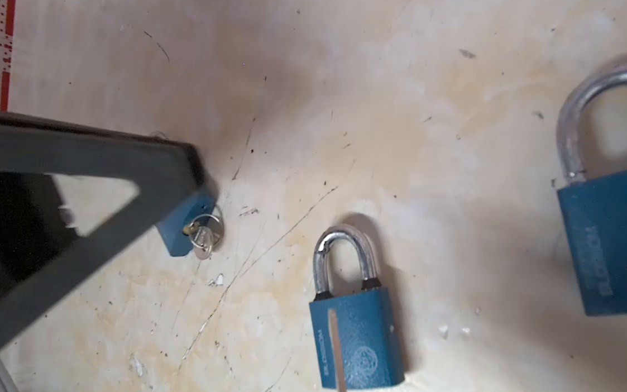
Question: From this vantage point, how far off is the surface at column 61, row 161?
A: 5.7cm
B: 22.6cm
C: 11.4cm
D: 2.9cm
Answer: C

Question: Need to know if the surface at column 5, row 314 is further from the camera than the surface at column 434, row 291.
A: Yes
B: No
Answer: B

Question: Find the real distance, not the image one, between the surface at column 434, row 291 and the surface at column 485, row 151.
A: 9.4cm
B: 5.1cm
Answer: B

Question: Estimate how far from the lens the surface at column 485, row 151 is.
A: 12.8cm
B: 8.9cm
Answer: A

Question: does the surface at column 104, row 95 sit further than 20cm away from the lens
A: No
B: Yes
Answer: B

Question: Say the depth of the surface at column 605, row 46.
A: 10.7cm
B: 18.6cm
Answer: A

